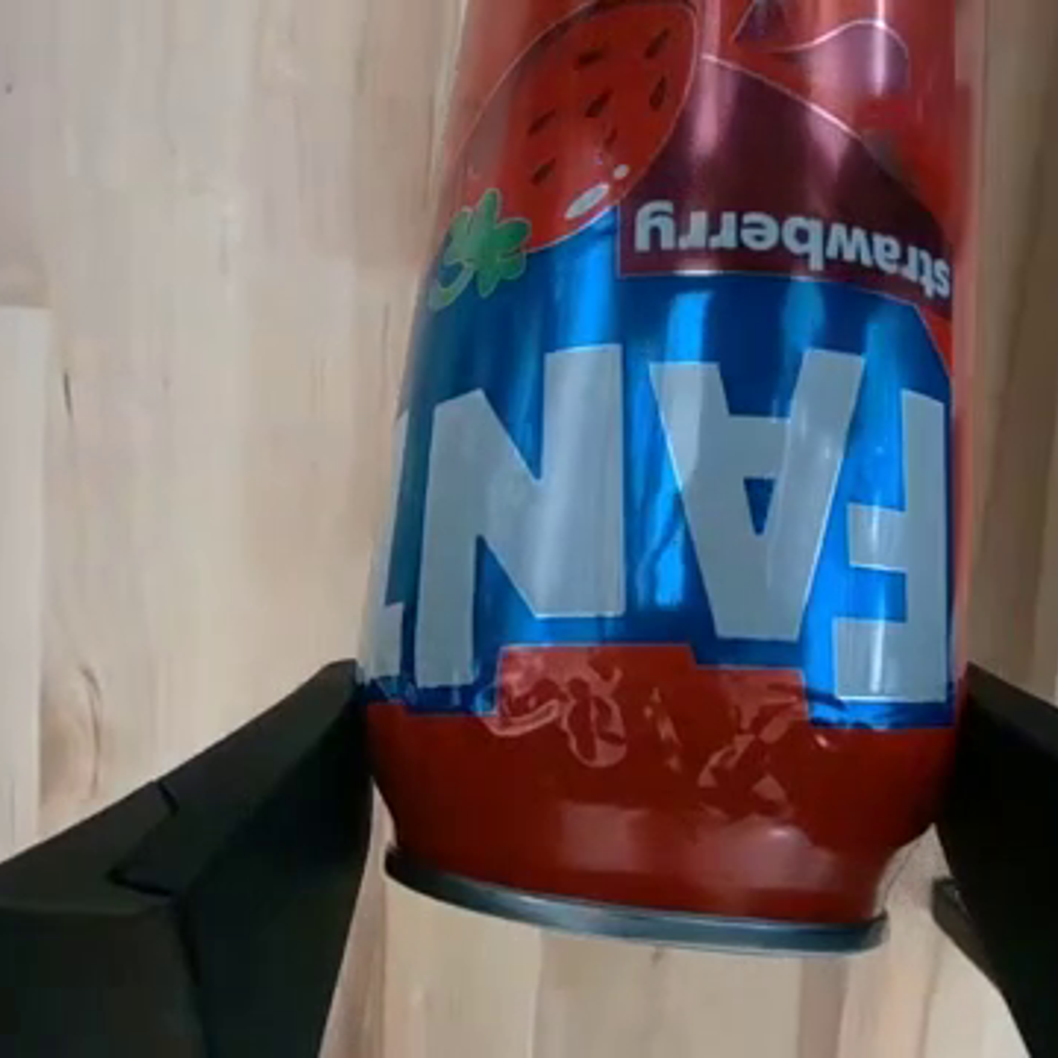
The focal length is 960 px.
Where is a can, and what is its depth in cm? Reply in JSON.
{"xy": [659, 665], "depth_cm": 8.1}
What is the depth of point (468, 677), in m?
0.086
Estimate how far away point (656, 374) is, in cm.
8.6
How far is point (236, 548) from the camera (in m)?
0.250
